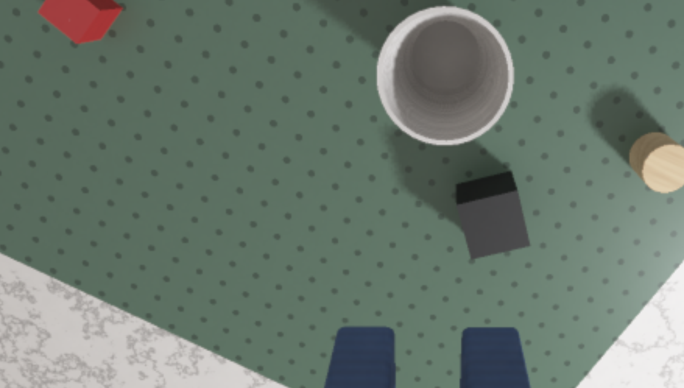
Q: Which one's further back, the spot at pixel <77, 187> or the cup @ <444, 75>? Tell me briefly.
A: Farther: the spot at pixel <77, 187>
Q: Which one's further back, the spot at pixel <206, 328> or the block @ <491, 215>? Tell me briefly.
A: Farther: the spot at pixel <206, 328>
Q: Which one's further back, the cylinder @ <661, 162> or the spot at pixel <282, 134>? Tell me briefly.
A: Farther: the spot at pixel <282, 134>
Q: From where this photo was taken, how far away is the spot at pixel <533, 229>, in meters? A rough figure will do. Tell me briefly.
A: 0.50 meters or so.
Q: What is the true 3D distance from the cylinder @ <661, 162> to the cube @ <80, 10>, in meters? A rough figure will do. Tell me briefly.
A: My estimate is 0.45 meters.
Q: Work out how far the cube @ <80, 10> is from the camera's viewpoint. [meters] A rough figure will do. Tell me briefly.
A: About 0.47 meters.
Q: What is the depth value of the spot at pixel <631, 80>, in meters? A rough figure will do. Tell me briefly.
A: Approximately 0.44 meters.
